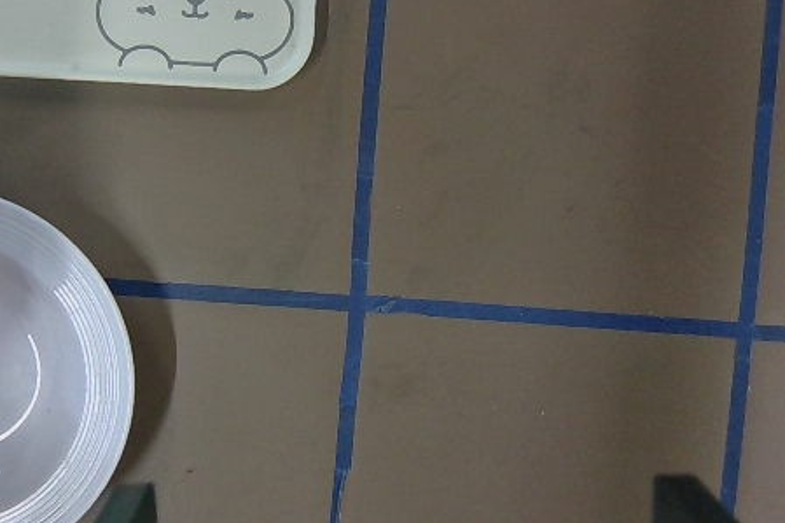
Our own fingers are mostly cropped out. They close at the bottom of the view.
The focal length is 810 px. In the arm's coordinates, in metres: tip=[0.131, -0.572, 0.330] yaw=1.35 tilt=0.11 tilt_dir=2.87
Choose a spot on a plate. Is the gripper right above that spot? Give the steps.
Plate: pixel (4, 453)
Spot straight below the gripper: (358, 310)
Offset right in the image: about -0.215 m
Offset up in the image: about -0.083 m
Image right, in the arm's axes = (cos(yaw), sin(yaw)) = (cos(1.35), sin(1.35)) = (0.219, 0.976)
Image up, in the arm's axes = (-sin(yaw), cos(yaw)) = (-0.976, 0.219)
Move = offset right * image right + offset up * image up = -0.215 * (0.219, 0.976) + (-0.083) * (-0.976, 0.219) = (0.034, -0.228) m
Goal = tip + move = (0.131, -0.572) + (0.034, -0.228) = (0.165, -0.800) m
Length of the move = sqrt(0.034^2 + (-0.228)^2) = 0.231 m
Lined up (within 0.02 m)? 0.231 >= 0.02, so no
